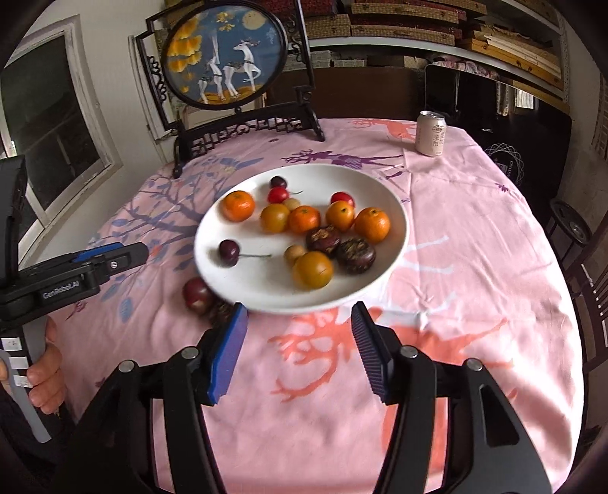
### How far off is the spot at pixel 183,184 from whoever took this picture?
about 0.474 meters

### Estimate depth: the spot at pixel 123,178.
about 1.039 meters

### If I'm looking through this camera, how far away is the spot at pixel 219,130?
about 0.522 meters

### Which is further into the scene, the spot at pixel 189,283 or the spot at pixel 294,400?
the spot at pixel 189,283

